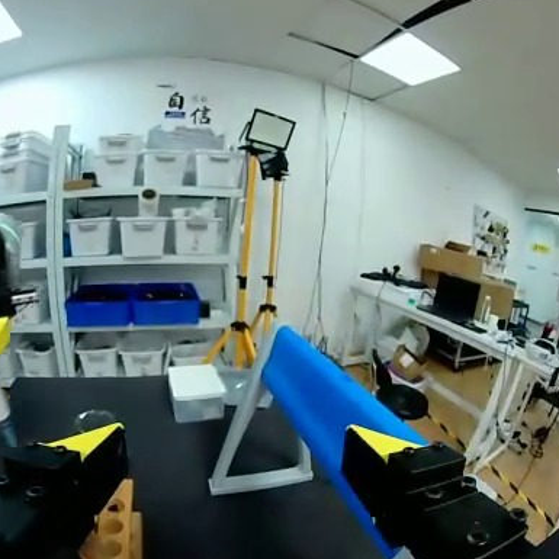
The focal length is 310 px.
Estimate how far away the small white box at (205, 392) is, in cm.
61.4
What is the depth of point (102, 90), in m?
1.736
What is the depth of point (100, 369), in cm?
192.5
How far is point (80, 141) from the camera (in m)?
1.835
